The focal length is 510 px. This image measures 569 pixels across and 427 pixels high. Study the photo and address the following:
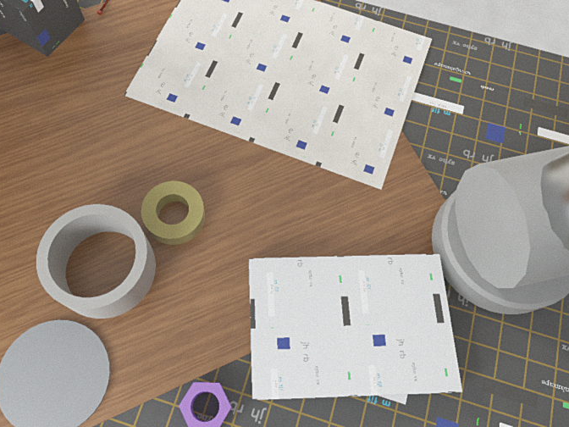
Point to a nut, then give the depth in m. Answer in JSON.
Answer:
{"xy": [192, 396], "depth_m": 0.431}

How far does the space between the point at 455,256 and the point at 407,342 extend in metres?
0.09

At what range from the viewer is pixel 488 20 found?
1.58 meters

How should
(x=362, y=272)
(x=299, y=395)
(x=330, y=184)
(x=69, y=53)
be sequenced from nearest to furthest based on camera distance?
1. (x=299, y=395)
2. (x=362, y=272)
3. (x=330, y=184)
4. (x=69, y=53)

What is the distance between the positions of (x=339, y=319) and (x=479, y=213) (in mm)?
150

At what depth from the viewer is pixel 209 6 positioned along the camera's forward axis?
60.5 centimetres

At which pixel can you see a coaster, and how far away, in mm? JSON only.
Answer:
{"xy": [53, 376], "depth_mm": 441}

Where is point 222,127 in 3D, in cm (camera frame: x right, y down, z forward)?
(-6.7, -9.3, 54.7)

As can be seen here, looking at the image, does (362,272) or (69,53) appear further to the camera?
(69,53)

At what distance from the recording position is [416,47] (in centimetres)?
60.5

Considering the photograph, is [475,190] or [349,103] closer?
[475,190]

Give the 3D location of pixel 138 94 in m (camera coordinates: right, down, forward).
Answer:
(-0.161, -0.131, 0.555)

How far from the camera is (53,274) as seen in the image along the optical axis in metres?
0.44

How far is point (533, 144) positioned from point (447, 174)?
10.7 cm

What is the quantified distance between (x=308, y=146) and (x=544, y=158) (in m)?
0.23

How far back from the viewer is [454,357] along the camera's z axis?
45.4cm

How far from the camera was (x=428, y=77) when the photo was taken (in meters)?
0.59

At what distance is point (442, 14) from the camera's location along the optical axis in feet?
5.16

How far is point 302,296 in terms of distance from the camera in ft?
1.52
